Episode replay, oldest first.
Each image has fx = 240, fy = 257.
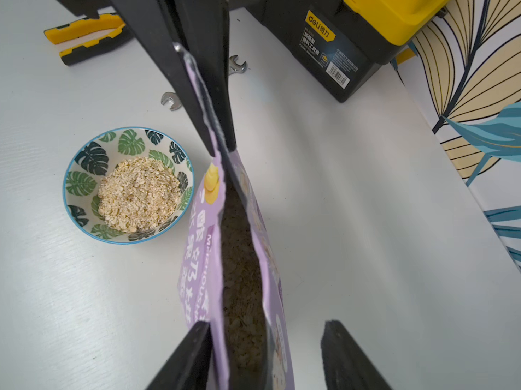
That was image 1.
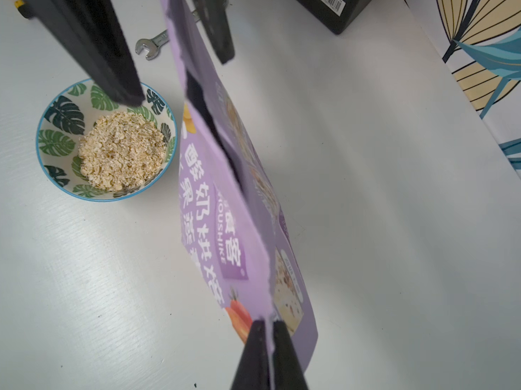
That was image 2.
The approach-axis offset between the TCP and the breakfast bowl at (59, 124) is 0.17 meters.
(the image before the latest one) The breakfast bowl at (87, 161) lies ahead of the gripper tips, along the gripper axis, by 0.18 meters.
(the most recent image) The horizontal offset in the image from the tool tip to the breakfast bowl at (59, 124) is 0.20 meters left.
